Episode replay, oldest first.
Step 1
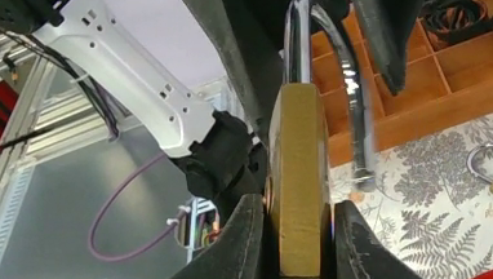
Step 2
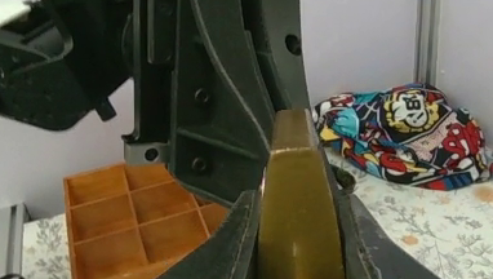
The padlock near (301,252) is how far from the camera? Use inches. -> 4.1 inches
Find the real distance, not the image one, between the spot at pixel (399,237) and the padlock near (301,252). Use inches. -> 27.2 inches
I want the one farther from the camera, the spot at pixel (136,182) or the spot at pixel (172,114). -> The spot at pixel (136,182)
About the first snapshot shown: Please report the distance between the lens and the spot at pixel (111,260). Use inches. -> 30.9 inches
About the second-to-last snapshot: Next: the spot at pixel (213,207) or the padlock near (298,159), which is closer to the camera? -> The padlock near (298,159)
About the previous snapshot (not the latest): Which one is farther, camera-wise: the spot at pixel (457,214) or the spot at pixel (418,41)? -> The spot at pixel (418,41)
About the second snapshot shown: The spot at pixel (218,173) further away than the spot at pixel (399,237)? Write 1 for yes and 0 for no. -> 0
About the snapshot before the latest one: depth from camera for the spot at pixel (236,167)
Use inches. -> 26.2 inches
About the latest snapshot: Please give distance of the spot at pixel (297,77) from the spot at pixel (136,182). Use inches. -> 27.5 inches
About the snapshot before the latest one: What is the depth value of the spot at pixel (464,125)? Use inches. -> 26.1 inches
